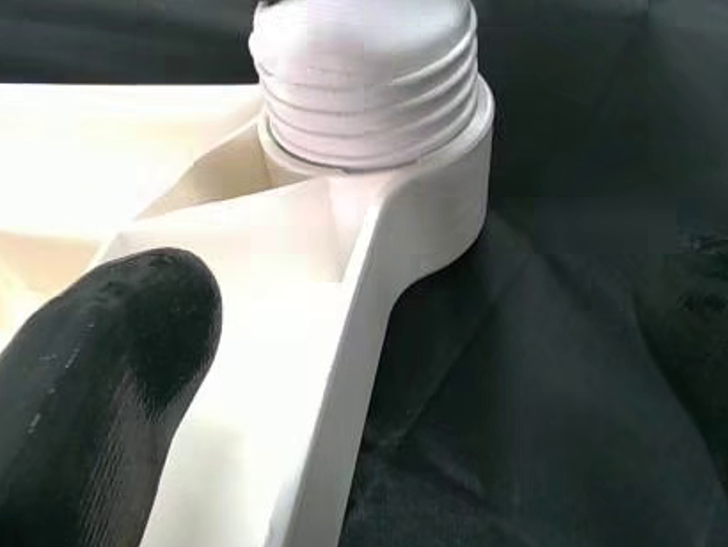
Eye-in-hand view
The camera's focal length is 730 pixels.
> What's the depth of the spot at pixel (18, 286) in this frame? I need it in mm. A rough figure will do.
It's about 202 mm away.
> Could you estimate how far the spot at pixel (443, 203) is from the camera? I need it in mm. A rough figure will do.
I'd estimate 187 mm.
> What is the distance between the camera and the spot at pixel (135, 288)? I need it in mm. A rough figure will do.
Around 83 mm.
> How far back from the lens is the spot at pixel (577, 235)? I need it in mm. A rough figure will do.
223 mm.
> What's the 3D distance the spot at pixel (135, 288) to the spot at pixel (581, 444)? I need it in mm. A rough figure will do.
About 128 mm, straight-line.
